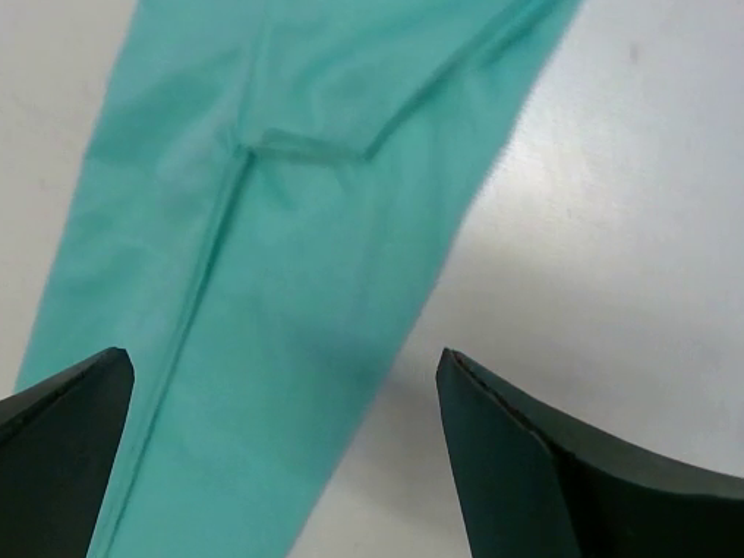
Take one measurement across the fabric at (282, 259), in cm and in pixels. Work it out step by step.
Actual size ≈ 21.2 cm
Edge pixels: (85, 158), (410, 326)
Size in pixels = √((410 − 85)² + (326 − 158)²) = 366 px
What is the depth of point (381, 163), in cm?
28.5
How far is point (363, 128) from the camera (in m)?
0.285
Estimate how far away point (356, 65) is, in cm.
28.0
